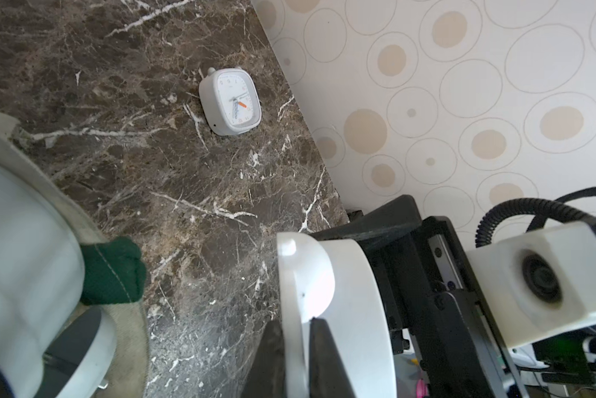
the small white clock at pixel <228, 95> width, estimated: 92 mm
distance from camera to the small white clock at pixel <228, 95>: 426 mm
